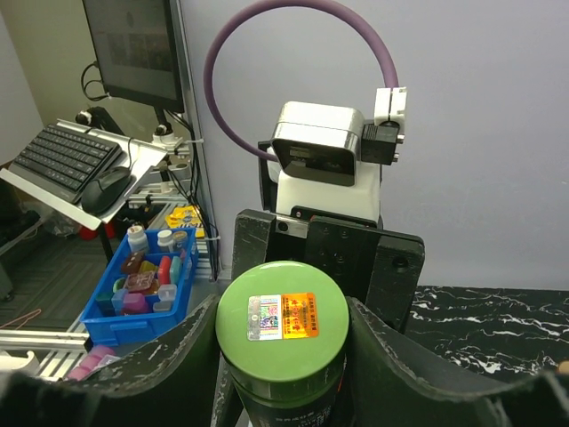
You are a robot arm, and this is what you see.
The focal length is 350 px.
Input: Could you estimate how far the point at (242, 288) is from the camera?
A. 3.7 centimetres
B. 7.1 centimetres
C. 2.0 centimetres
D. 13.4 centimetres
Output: D
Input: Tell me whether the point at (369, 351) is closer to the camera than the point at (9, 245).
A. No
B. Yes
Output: B
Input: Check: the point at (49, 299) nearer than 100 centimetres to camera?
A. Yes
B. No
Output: B
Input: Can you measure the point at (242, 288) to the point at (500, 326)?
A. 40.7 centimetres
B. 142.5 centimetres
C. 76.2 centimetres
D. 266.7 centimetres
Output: C
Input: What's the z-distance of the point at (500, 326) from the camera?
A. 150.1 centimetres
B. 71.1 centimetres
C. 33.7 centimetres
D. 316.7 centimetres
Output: B
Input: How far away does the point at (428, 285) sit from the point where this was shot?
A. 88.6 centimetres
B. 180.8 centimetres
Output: A
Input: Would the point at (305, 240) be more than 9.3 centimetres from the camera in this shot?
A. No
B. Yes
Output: B
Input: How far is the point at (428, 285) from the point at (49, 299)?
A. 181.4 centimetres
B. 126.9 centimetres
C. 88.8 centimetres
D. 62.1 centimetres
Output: A
